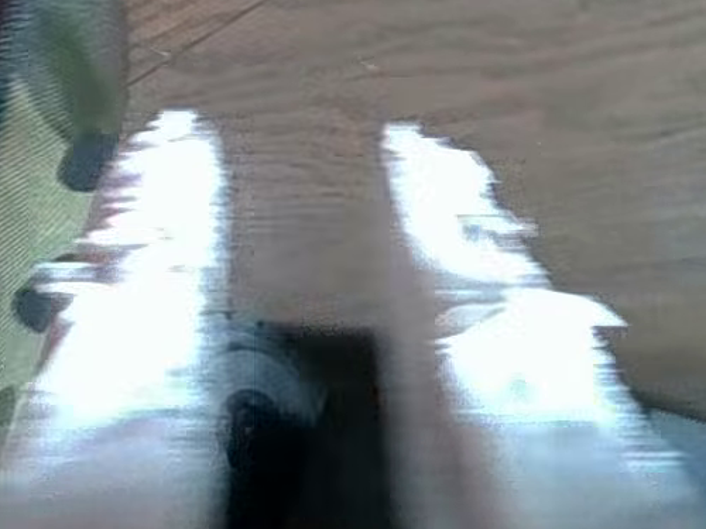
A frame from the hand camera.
Prompt: Estimate depth: pixel (701, 126). Measure in inches.
Response: 12.3

Prompt: What distance separates pixel (435, 27) from the camera in inches?
Response: 10.8

Prompt: Between pixel (667, 88) and pixel (301, 143), how far is it in inches?
Response: 5.1

